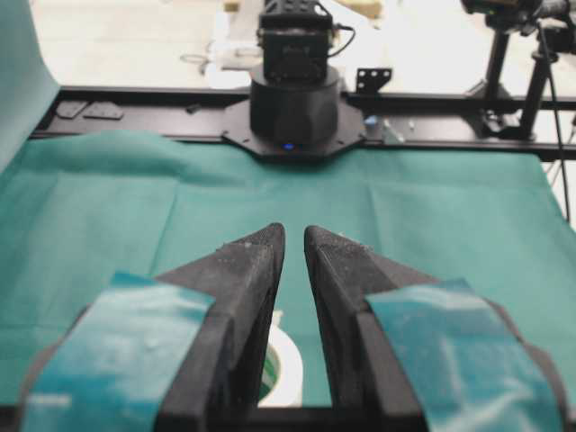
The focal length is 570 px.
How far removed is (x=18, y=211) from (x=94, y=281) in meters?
0.186

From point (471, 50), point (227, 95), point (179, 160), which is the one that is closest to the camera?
point (179, 160)

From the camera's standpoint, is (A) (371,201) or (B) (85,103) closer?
(A) (371,201)

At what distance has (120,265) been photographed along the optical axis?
624 millimetres

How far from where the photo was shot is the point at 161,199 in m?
0.729

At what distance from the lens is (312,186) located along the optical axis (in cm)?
74.6

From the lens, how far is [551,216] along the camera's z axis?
0.714 m

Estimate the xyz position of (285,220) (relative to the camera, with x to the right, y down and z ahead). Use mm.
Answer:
(10, 10, 692)

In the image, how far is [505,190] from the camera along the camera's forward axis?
75.7cm

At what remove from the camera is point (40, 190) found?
747mm

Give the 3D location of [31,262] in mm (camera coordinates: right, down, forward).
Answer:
(-270, 55, 627)

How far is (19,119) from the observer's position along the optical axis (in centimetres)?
83.9

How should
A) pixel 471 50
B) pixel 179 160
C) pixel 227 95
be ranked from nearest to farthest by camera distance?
pixel 179 160 < pixel 227 95 < pixel 471 50

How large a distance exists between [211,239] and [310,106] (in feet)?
0.810

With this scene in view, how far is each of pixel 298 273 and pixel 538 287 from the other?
25.4 centimetres

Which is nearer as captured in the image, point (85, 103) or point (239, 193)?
point (239, 193)

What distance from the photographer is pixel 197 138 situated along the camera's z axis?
840 mm

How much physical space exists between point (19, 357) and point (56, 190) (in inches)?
11.37

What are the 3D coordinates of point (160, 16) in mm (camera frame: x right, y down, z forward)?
(-331, -553, 1616)

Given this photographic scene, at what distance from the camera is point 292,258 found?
0.636 metres

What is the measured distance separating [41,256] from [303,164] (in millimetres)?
353

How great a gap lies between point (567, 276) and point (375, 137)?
0.344m

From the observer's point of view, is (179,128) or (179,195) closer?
(179,195)
